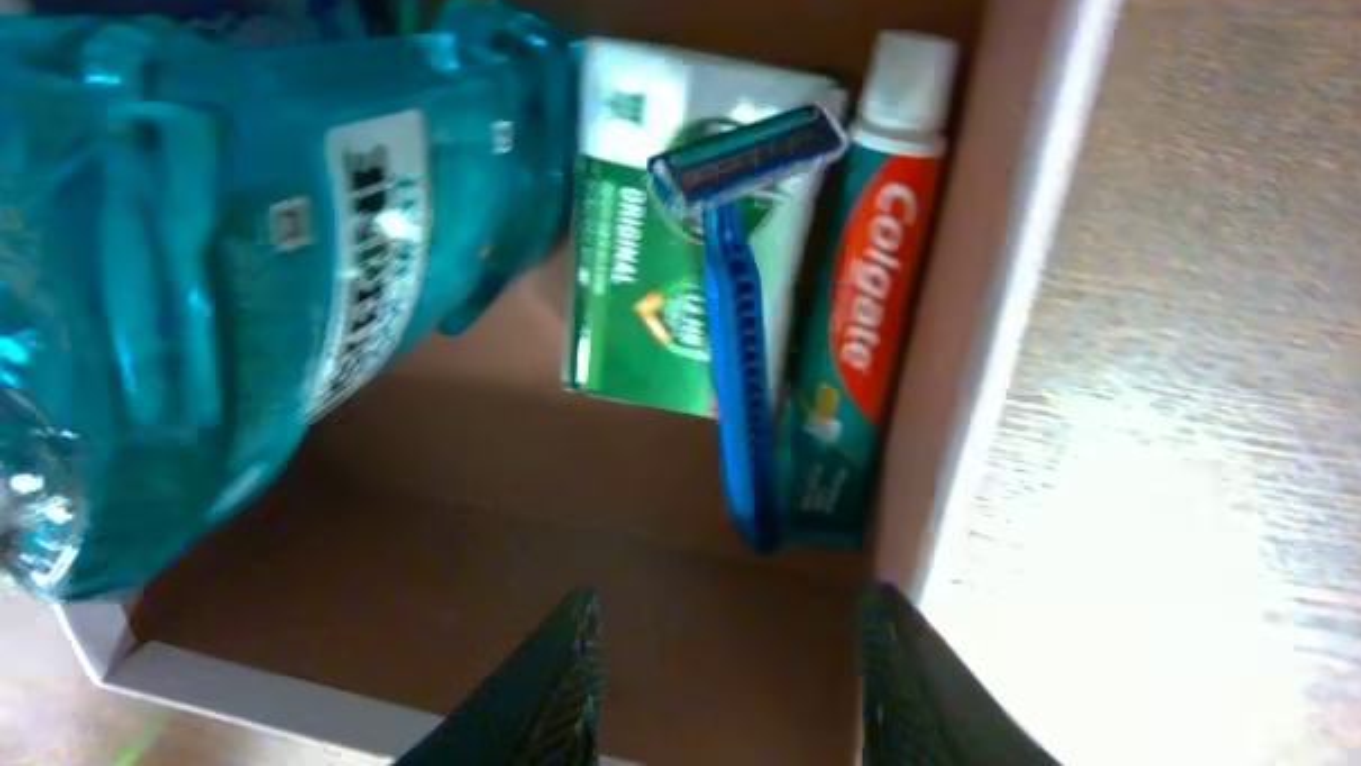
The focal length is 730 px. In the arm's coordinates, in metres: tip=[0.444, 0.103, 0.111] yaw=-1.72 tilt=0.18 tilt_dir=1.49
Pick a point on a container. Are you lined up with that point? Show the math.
Container: pixel (486, 493)
Spot straight below the gripper: (784, 341)
Error right in the picture: about -0.100 m
Error up in the picture: about -0.075 m
Picture right, in the arm's axes = (cos(yaw), sin(yaw)) = (cos(-1.72), sin(-1.72)) = (-0.149, -0.989)
Picture up, in the arm's axes = (-sin(yaw), cos(yaw)) = (0.989, -0.149)
Move = error right * picture right + error up * picture up = -0.100 * (-0.149, -0.989) + (-0.075) * (0.989, -0.149) = (-0.059, 0.110) m
Goal = tip + move = (0.444, 0.103) + (-0.059, 0.110) = (0.385, 0.213) m
Length of the move = sqrt((-0.059)^2 + 0.110^2) = 0.125 m
Lined up (within 0.02 m)? 0.125 >= 0.02, so no
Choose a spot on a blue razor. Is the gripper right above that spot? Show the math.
Blue razor: pixel (791, 144)
Spot straight below the gripper: (784, 341)
Error right in the picture: about 0.001 m
Error up in the picture: about 0.048 m
Picture right, in the arm's axes = (cos(yaw), sin(yaw)) = (cos(-1.72), sin(-1.72)) = (-0.149, -0.989)
Picture up, in the arm's axes = (-sin(yaw), cos(yaw)) = (0.989, -0.149)
Move = error right * picture right + error up * picture up = 0.001 * (-0.149, -0.989) + 0.048 * (0.989, -0.149) = (0.047, -0.008) m
Goal = tip + move = (0.444, 0.103) + (0.047, -0.008) = (0.491, 0.095) m
Length of the move = sqrt(0.047^2 + (-0.008)^2) = 0.048 m
Lined up (within 0.02 m)? 0.048 >= 0.02, so no
